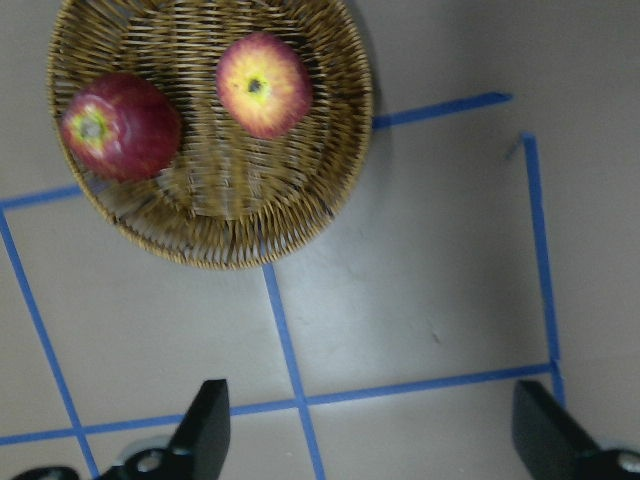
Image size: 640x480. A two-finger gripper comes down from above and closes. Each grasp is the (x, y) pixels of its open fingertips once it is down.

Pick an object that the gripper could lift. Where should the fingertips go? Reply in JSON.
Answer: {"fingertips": [[258, 146], [278, 24]]}

